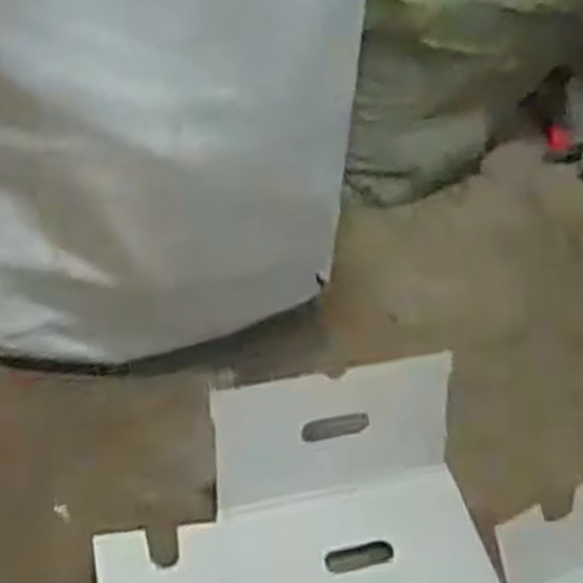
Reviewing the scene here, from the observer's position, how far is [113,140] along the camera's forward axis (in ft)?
3.16

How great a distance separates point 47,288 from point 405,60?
0.67 m

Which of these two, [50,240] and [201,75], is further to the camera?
[50,240]

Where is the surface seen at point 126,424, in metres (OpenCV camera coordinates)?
(-0.196, 0.155, 1.092)

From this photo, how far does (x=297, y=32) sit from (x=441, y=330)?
2.090 feet

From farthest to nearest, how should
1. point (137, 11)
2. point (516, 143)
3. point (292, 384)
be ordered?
point (516, 143), point (292, 384), point (137, 11)

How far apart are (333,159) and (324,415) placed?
0.31 m

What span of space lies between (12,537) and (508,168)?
3.346ft

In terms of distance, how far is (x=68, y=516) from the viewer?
1.02 m

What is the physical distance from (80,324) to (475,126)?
784 mm

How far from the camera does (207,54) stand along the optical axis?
863 millimetres

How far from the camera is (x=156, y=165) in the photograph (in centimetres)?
95.6

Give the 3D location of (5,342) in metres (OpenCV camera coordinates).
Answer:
(-0.357, 0.062, 1.129)

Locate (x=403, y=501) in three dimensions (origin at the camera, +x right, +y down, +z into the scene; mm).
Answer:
(122, 228, 1051)

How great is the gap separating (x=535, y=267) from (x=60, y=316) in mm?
831

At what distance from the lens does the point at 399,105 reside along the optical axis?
4.714ft

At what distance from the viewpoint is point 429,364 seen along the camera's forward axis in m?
1.08

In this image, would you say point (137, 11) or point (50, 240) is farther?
point (50, 240)

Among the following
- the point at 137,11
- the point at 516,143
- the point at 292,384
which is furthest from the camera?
the point at 516,143

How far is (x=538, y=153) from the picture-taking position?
1613 mm

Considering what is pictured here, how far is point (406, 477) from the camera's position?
41.81 inches

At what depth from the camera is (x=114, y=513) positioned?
104.0 centimetres
